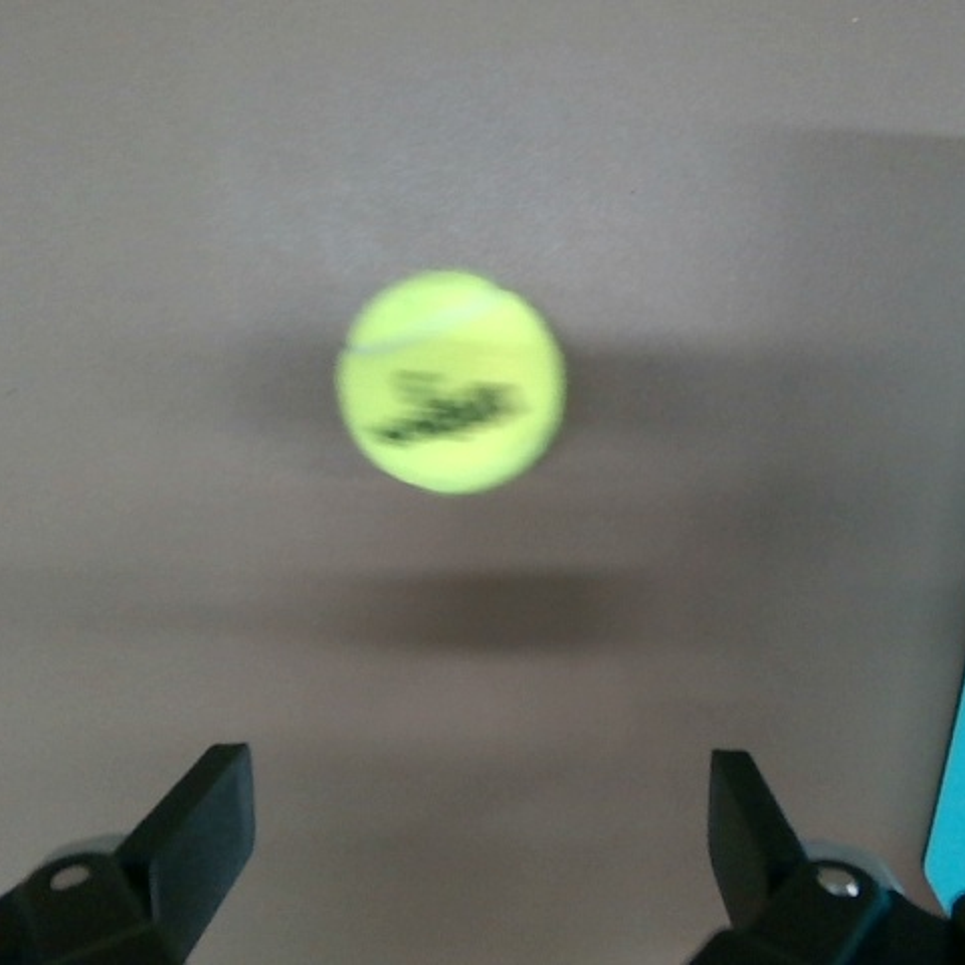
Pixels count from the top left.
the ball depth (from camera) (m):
0.209
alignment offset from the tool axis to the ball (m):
left by 0.012, then up by 0.081
